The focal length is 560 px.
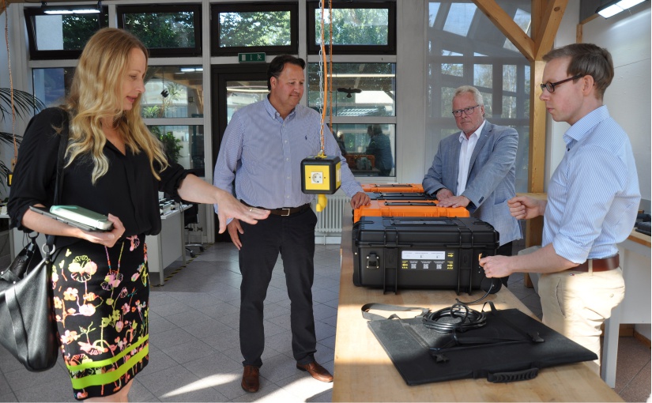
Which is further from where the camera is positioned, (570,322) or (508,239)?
(508,239)

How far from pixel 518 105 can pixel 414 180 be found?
1.57 m

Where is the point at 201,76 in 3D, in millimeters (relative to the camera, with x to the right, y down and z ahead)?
(-1664, -1669, 7512)

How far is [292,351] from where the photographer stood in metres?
3.62

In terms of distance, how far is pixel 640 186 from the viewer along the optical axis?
13.0ft

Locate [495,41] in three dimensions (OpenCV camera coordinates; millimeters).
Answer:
(2063, -1943, 6844)

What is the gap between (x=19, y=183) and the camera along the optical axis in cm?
167

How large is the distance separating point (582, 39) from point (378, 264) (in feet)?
14.0

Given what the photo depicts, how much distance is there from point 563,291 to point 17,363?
3249mm

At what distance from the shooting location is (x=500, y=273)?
1825mm

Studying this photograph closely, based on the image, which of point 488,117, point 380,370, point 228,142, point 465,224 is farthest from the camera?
point 488,117

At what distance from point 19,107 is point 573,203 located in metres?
7.41

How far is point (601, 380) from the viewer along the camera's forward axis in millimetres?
1361

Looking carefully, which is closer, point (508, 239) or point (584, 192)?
point (584, 192)

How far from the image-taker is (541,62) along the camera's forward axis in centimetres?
517

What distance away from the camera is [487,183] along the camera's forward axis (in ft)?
9.71

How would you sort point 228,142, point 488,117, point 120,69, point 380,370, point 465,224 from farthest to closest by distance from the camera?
point 488,117
point 228,142
point 465,224
point 120,69
point 380,370

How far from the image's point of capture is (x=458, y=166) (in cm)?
335

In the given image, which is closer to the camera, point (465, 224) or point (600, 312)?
point (600, 312)

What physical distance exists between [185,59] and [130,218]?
6057 mm

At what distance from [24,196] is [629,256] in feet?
11.0

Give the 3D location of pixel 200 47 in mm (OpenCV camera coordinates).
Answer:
(-1654, -2033, 7418)

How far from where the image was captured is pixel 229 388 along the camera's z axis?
122 inches
